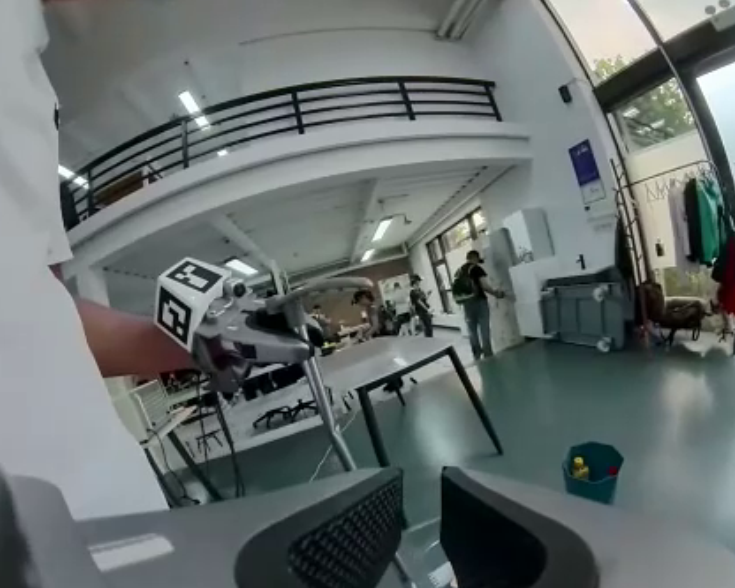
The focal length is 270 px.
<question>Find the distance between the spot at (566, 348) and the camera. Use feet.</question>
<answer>about 7.5 feet</answer>
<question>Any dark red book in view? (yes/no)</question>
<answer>no</answer>
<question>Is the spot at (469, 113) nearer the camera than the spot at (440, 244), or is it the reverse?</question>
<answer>the spot at (469, 113)</answer>
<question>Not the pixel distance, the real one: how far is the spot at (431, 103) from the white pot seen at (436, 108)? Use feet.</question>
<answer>not in the image</answer>
